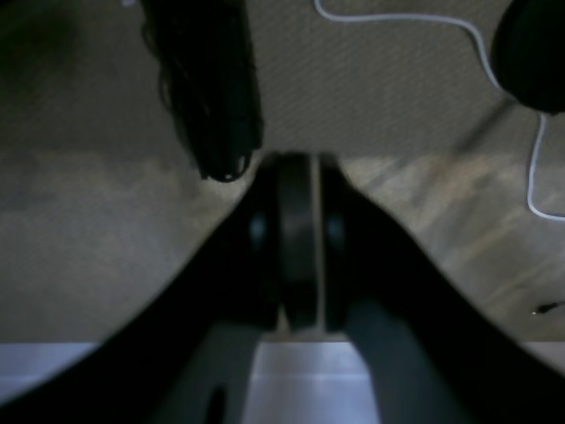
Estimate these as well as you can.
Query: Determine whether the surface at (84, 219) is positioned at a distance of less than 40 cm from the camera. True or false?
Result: False
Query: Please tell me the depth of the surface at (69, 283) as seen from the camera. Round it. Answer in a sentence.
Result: Its depth is about 93 cm.
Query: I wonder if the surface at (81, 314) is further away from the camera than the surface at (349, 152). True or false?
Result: True
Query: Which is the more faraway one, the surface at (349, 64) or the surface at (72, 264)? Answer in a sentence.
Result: That would be the surface at (72, 264).
